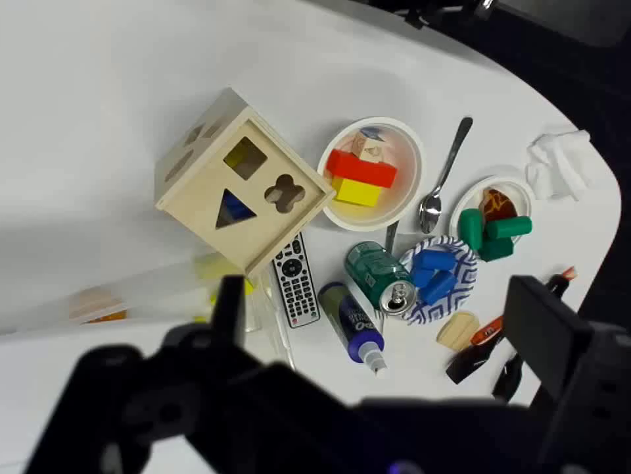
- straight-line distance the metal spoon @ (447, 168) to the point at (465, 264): 153 mm.
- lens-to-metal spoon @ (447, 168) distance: 733 mm.
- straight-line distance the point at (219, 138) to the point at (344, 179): 211 mm.
